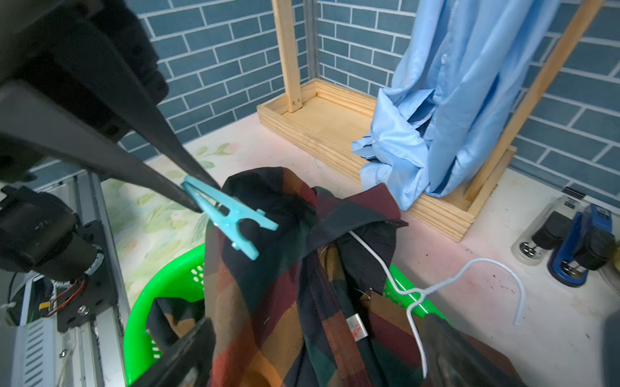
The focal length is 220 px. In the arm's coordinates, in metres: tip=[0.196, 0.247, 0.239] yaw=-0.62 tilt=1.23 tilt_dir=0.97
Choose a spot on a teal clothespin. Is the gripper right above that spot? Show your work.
Teal clothespin: pixel (240, 211)
Spot straight below the gripper: (321, 375)
Offset right in the image: about -0.039 m
Offset up in the image: about 0.046 m
Image right, in the arm's axes = (cos(yaw), sin(yaw)) = (cos(-0.62), sin(-0.62)) = (0.814, -0.581)
Image up, in the arm's axes = (-sin(yaw), cos(yaw)) = (0.581, 0.814)
Move = offset right * image right + offset up * image up = -0.039 * (0.814, -0.581) + 0.046 * (0.581, 0.814) = (-0.005, 0.060) m
New position = tip + move = (0.196, 0.247) + (-0.005, 0.060) = (0.191, 0.307) m
Length of the move = sqrt((-0.005)^2 + 0.060^2) = 0.060 m
Lined up (within 0.02 m)? 0.060 >= 0.02, so no
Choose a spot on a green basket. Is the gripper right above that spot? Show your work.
Green basket: pixel (177, 281)
Spot straight below the gripper: (321, 375)
Offset right in the image: about -0.171 m
Offset up in the image: about 0.085 m
Image right, in the arm's axes = (cos(yaw), sin(yaw)) = (cos(-0.62), sin(-0.62)) = (0.814, -0.581)
Image up, in the arm's axes = (-sin(yaw), cos(yaw)) = (0.581, 0.814)
Move = offset right * image right + offset up * image up = -0.171 * (0.814, -0.581) + 0.085 * (0.581, 0.814) = (-0.090, 0.169) m
New position = tip + move = (0.196, 0.247) + (-0.090, 0.169) = (0.106, 0.416) m
Length of the move = sqrt((-0.090)^2 + 0.169^2) = 0.191 m
Lined up (within 0.02 m)? 0.191 >= 0.02, so no
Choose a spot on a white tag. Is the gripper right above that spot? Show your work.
White tag: pixel (356, 325)
Spot straight below the gripper: (321, 375)
Offset right in the image: about 0.033 m
Offset up in the image: about 0.036 m
Image right, in the arm's axes = (cos(yaw), sin(yaw)) = (cos(-0.62), sin(-0.62)) = (0.814, -0.581)
Image up, in the arm's axes = (-sin(yaw), cos(yaw)) = (0.581, 0.814)
Move = offset right * image right + offset up * image up = 0.033 * (0.814, -0.581) + 0.036 * (0.581, 0.814) = (0.048, 0.010) m
New position = tip + move = (0.196, 0.247) + (0.048, 0.010) = (0.244, 0.257) m
Length of the move = sqrt(0.048^2 + 0.010^2) = 0.049 m
Lined up (within 0.02 m)? 0.049 >= 0.02, so no
